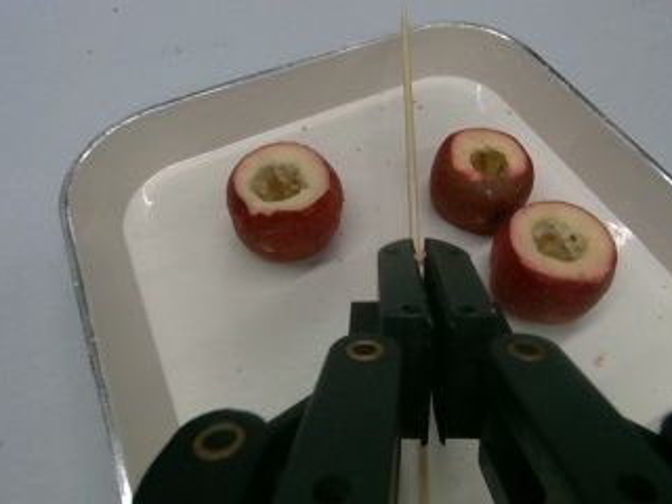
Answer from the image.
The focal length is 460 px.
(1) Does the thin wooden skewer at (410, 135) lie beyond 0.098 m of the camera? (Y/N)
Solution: Y.
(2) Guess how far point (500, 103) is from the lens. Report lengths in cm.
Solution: Its depth is about 15.9 cm.
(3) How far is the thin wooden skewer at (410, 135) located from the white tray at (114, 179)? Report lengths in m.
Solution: About 0.087 m, straight-line.
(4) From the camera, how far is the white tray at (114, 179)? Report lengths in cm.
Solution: Roughly 13.8 cm.
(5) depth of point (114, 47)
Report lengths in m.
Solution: I'd estimate 0.187 m.
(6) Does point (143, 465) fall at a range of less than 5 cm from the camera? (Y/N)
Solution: N.
